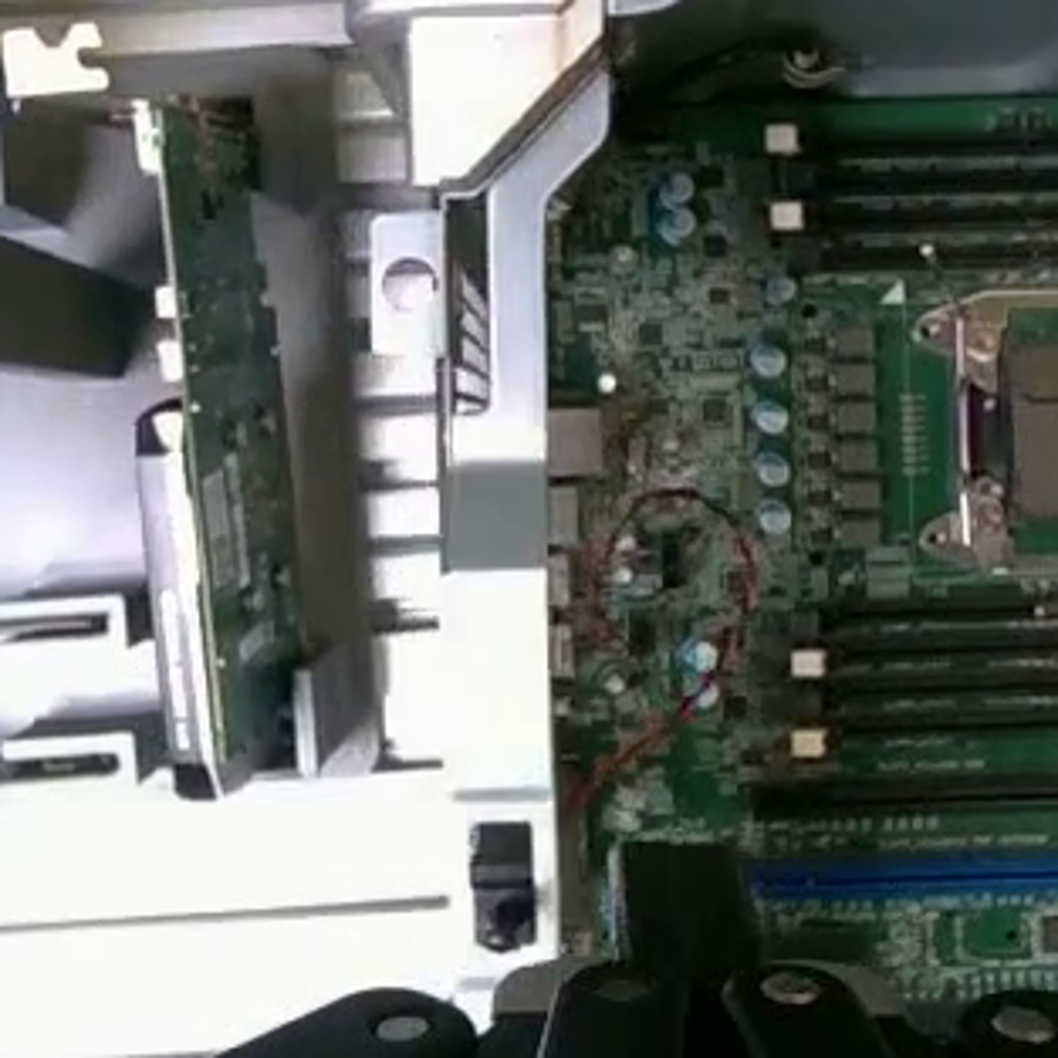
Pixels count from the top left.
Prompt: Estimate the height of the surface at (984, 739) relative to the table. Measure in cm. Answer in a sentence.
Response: The surface at (984, 739) is 1.9 cm above the table.

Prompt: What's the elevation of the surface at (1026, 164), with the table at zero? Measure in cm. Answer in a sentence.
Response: The surface at (1026, 164) is 1.9 cm above the table.

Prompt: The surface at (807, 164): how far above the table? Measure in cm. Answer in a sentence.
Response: The surface at (807, 164) is 3.3 cm above the table.

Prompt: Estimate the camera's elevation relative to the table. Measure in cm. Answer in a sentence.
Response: The camera is 37.8 cm above the table.

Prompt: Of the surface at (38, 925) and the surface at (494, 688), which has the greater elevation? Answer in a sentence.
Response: The one that's higher is the surface at (494, 688).

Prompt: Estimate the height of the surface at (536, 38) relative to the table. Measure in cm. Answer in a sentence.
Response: The surface at (536, 38) is 16.8 cm above the table.

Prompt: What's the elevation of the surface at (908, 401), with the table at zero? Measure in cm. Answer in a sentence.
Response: Relative to the table, the height of the surface at (908, 401) is 1.8 cm.

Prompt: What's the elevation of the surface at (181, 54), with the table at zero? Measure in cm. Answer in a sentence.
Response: The surface at (181, 54) is 0.0 cm above the table.

